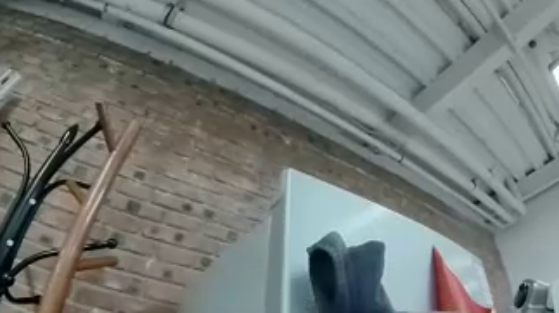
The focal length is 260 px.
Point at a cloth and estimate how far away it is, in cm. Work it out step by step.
Pixel: (348, 289)
Opposite edges: (313, 284), (383, 273)
Span in pixels = √((383 - 313)² + (284 - 273)²) = 71 px
Real span ≈ 5.1 cm
Depth = focal length · real span / span in pixels = 260 · 5.1 / 71 = 18.7 cm
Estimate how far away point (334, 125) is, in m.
1.465
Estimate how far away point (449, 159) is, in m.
1.798
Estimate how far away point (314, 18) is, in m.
1.294
